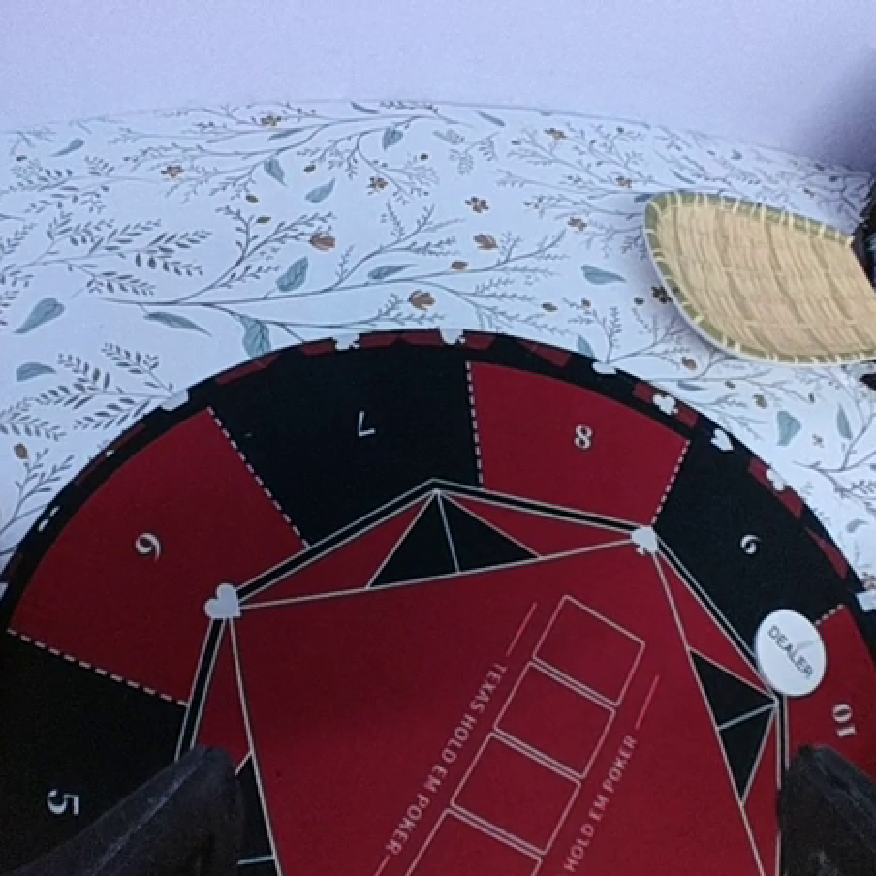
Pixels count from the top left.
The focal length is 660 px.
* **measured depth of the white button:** 316 mm
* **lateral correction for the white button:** 147 mm to the right
